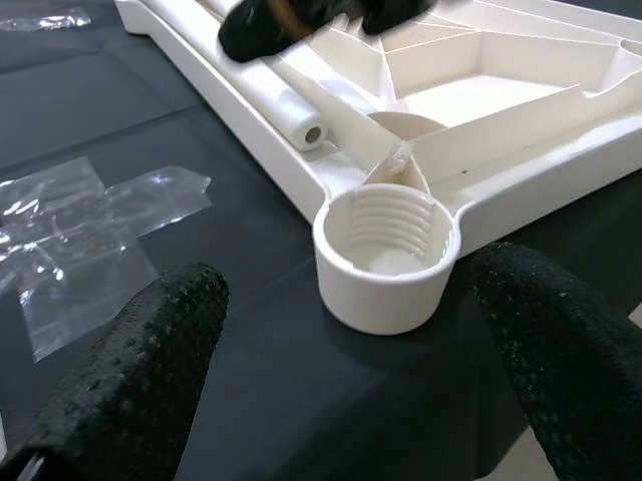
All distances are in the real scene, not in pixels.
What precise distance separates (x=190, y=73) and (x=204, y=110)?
52 millimetres

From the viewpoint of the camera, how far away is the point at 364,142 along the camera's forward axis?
0.726 ft

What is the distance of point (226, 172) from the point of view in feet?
0.822

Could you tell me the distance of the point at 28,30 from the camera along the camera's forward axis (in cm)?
43.3

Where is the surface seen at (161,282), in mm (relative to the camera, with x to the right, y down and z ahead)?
(-33, 8, 81)

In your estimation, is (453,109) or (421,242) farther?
(453,109)

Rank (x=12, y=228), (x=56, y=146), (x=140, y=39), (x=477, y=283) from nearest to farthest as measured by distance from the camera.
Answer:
(x=477, y=283), (x=12, y=228), (x=56, y=146), (x=140, y=39)

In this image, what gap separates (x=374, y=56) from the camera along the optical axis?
301 millimetres

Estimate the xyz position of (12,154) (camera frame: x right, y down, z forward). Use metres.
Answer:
(-0.203, -0.055, 0.264)

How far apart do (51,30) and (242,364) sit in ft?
1.548

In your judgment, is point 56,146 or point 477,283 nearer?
point 477,283

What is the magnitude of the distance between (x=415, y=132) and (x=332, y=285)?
4.08 inches

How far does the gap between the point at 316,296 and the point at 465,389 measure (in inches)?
2.92

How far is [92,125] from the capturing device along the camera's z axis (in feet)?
0.962

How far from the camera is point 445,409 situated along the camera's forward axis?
6.48 inches

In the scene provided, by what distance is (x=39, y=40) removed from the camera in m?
0.415

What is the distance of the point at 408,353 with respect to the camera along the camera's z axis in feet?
0.545

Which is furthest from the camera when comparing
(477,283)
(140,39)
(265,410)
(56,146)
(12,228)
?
(140,39)

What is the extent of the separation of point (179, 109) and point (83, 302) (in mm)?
183

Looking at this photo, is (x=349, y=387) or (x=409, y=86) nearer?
(x=349, y=387)

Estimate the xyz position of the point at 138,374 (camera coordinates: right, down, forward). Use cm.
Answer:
(-2.8, 2.0, 6.1)

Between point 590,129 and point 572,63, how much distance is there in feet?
0.273

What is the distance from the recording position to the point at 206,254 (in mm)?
203
